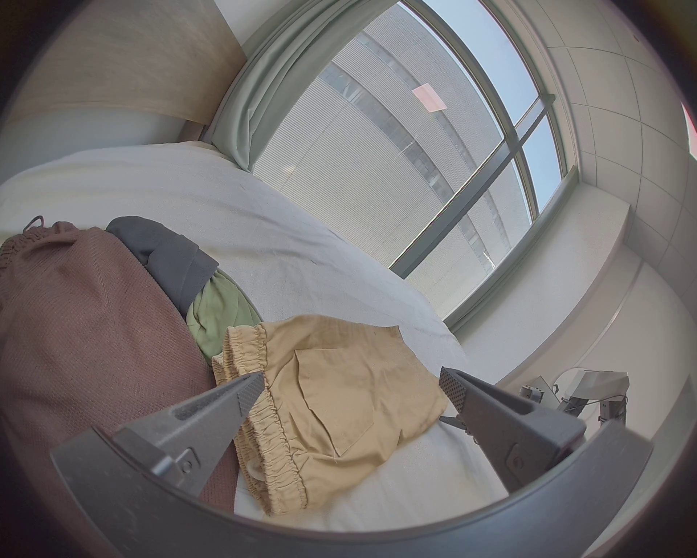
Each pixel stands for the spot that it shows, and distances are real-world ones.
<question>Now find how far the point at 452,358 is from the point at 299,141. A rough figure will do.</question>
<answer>Roughly 142 centimeters in a straight line.</answer>
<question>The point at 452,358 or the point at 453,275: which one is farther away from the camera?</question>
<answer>The point at 453,275 is the farther one.</answer>
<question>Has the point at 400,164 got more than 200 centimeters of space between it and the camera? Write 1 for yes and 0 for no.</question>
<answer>0</answer>
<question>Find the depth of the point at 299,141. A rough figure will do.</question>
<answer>I'd say 93 centimeters.</answer>
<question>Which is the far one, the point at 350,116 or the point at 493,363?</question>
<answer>That would be the point at 493,363.</answer>
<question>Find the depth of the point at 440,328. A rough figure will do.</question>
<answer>The depth is 111 centimeters.</answer>
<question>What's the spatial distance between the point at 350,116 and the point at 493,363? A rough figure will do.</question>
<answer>It comes to 241 centimeters.</answer>
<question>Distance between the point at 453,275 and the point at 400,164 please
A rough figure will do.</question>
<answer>Around 117 centimeters, point to point.</answer>
